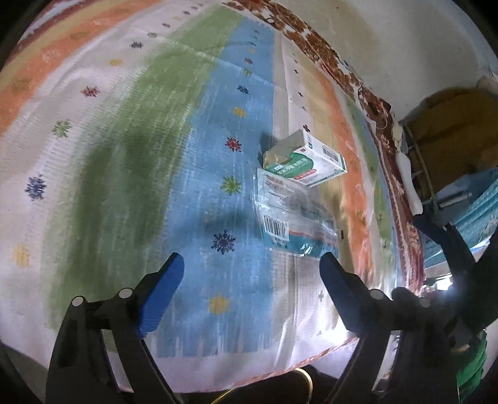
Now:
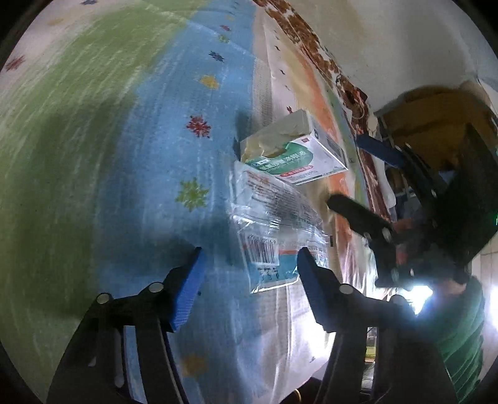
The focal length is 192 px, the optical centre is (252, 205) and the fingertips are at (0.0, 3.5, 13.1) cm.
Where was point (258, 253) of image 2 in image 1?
[271, 227]
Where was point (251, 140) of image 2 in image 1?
[269, 153]
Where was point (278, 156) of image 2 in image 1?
[288, 163]
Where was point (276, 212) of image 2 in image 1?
[287, 203]
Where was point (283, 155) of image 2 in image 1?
[291, 162]
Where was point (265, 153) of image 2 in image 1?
[279, 161]
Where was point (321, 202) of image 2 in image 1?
[334, 202]
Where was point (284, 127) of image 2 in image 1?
[289, 142]
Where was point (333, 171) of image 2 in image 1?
[334, 174]
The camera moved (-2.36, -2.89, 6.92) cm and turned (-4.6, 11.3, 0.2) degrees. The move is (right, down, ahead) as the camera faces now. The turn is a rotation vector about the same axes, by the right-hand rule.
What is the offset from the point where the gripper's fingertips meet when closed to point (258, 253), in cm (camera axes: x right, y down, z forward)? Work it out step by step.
In image 1: (271, 227)
Lens distortion: small
Without the rotation = (271, 227) rotated by (4.6, -11.3, -0.2) degrees = (233, 211)
Shift in y = 211 - 253 = -42 px
Pixels from centre = 211 - 205 = 6 px
Depth = (focal length * move down - pixels from centre * move ahead) / shift = (192 * (-2.89) - 6 * 6.92) / (-42) = (-554.88 - 41.52) / (-42) = -596.4 / (-42) = 14.2 cm
Right of the camera = (x - centre x) * depth / focal length = (258 - 252) * 14.2 / 192 = 0.4 cm
Down from the camera = (y - centre y) * depth / focal length = (253 - 205) * 14.2 / 192 = 3.5 cm
From the fingertips = (right, down, depth) - fingertips = (0.4, 3.5, 14.2) - (0.0, 3.5, 13.1) = (0.4, 0.0, 1.1) cm
Between the fingers? maybe
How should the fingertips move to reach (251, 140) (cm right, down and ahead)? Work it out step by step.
In image 1: (269, 153)
Lens distortion: small
Without the rotation = (269, 153) rotated by (4.6, -11.3, -0.2) degrees = (231, 136)
Shift in x = 231 - 251 = -20 px
Pixels from centre = 231 - 252 = -21 px
Depth = (focal length * move right - pixels from centre * move ahead) / shift = (192 * (-2.36) - (-21) * 6.92) / (-20) = (-453.12 - (-145.32)) / (-20) = -307.8 / (-20) = 15.4 cm
Right of the camera ~ -0.1 cm
Down from the camera ~ -5.4 cm
From the fingertips = (right, down, depth) - fingertips = (-0.1, -5.4, 15.4) - (0.0, 3.5, 13.1) = (-0.1, -8.9, 2.3) cm
Between the fingers? no
